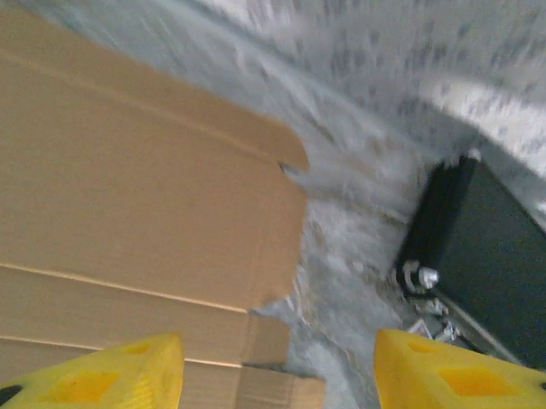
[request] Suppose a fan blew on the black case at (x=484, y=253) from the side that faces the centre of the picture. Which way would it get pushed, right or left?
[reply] Right.
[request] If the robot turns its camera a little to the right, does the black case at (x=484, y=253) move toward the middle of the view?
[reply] Yes.
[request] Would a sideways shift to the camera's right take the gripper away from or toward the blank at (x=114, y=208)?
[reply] Away from.
